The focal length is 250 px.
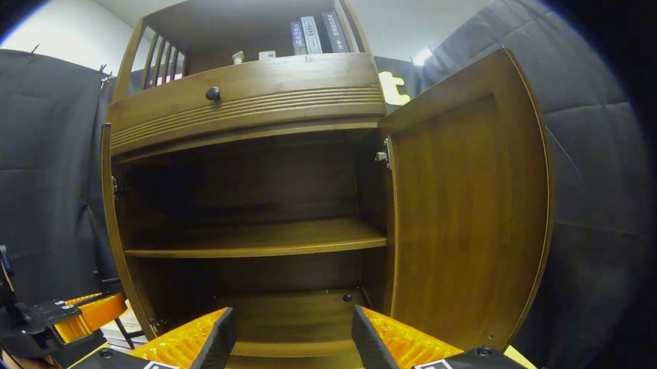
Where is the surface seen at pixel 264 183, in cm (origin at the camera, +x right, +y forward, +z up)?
(-20.1, 73.9, 0.5)

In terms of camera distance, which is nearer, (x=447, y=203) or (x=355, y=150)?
(x=447, y=203)

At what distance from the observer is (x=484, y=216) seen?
6.80 inches

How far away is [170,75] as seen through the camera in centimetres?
60.5

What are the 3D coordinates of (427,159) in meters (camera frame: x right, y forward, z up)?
(0.117, 0.268, 0.035)

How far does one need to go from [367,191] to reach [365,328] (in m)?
0.46

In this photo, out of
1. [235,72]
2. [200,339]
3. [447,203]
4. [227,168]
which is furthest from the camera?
[227,168]

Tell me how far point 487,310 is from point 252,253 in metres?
0.35

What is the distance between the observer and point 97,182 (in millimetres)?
769

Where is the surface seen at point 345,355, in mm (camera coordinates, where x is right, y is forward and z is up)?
(66, 486, -502)

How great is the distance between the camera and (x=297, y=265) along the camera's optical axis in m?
0.77

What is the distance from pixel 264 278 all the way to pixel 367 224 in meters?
0.47

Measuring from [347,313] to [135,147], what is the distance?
69.3cm

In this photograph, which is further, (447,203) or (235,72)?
(235,72)

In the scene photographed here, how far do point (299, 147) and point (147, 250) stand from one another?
53.6 centimetres

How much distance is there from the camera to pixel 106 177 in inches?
13.00

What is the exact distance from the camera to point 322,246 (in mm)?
380

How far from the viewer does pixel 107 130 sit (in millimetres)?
335

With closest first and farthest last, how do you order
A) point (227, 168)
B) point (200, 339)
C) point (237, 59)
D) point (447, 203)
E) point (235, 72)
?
point (200, 339) < point (447, 203) < point (235, 72) < point (237, 59) < point (227, 168)

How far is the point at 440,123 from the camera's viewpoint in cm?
22.7

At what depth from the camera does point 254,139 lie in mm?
395

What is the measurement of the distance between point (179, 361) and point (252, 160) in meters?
0.72

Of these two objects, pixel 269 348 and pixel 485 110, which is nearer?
pixel 485 110
